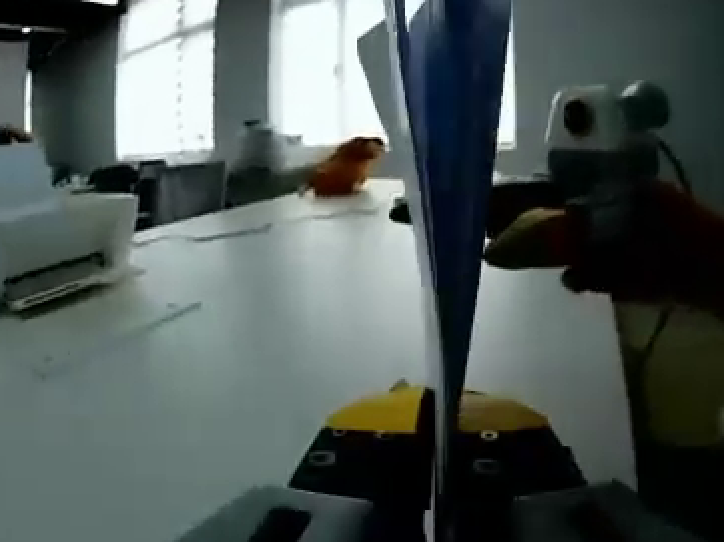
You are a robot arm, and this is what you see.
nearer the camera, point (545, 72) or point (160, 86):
Point (545, 72)
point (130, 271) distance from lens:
0.74 meters
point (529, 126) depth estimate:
2.09 meters
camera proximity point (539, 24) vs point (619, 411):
Point (619, 411)
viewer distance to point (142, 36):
3.33 meters
